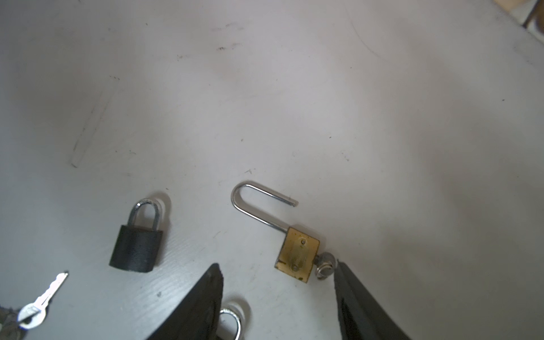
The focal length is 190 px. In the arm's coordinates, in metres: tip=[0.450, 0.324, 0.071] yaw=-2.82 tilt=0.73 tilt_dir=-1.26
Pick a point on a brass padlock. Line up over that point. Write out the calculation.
Brass padlock: at (297, 254)
Spot straight below the gripper: (275, 255)
Gap right in the image ≈ 0.016 m
Gap up in the image ≈ 0.001 m
Image right, in the arm's axes = (cos(yaw), sin(yaw)) = (cos(-2.82), sin(-2.82)) = (-0.949, -0.316)
Image up, in the arm's axes = (-sin(yaw), cos(yaw)) = (0.316, -0.949)
Move = gap right · image right + gap up · image up = 0.016 · (-0.949, -0.316) + 0.001 · (0.316, -0.949) = (-0.015, -0.006) m
New position = tip + move = (0.450, 0.324) + (-0.015, -0.006) = (0.435, 0.318) m
Length of the move = √((-0.015)² + (-0.006)²) = 0.016 m
Lined up to begin with (within 0.02 m)? 0.016 < 0.02, so yes
